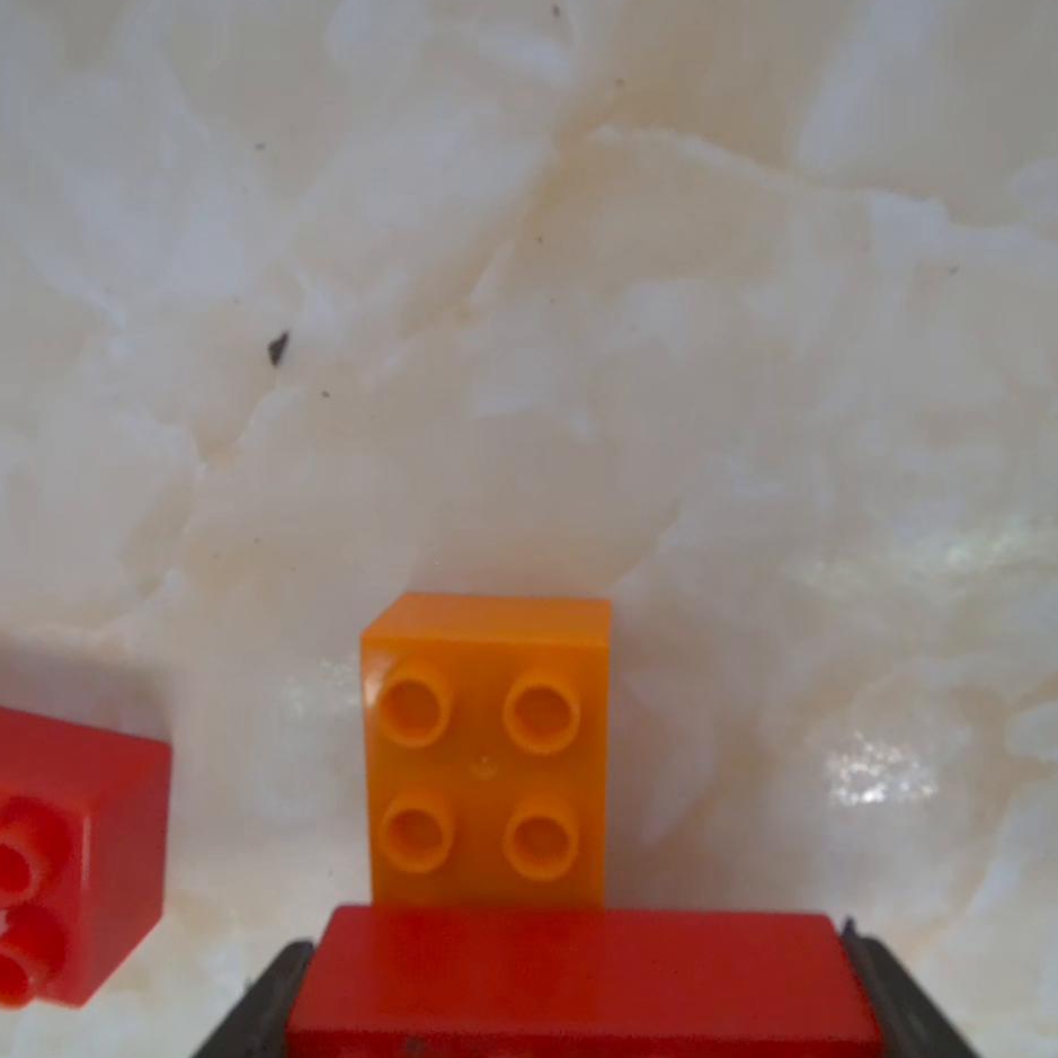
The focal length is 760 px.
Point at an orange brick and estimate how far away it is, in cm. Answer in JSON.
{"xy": [481, 668], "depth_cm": 8.7}
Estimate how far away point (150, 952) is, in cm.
13.1
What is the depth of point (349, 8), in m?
0.10
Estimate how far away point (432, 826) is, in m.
0.09
